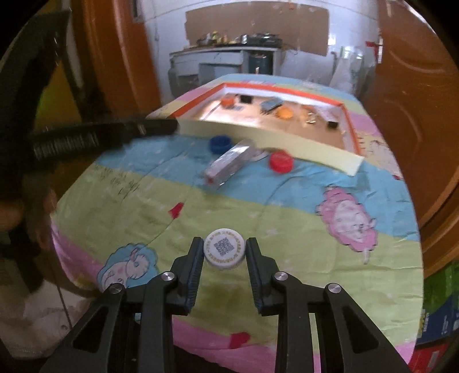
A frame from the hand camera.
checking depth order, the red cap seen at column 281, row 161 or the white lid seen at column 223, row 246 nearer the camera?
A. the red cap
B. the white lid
B
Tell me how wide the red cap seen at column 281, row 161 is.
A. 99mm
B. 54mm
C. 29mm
C
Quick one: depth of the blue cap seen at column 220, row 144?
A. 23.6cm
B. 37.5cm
A
